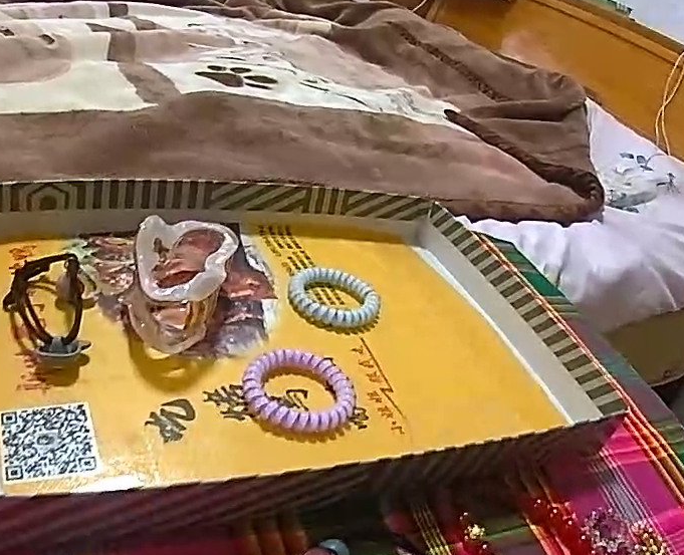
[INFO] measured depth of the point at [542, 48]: 1772 mm
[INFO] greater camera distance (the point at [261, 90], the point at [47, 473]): The point at [261, 90]
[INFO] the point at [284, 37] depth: 1465 mm
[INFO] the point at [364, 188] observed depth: 717 mm
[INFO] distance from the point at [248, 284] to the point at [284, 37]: 1268 mm
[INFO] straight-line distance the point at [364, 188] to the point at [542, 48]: 1369 mm
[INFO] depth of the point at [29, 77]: 729 mm
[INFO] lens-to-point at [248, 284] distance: 356 mm
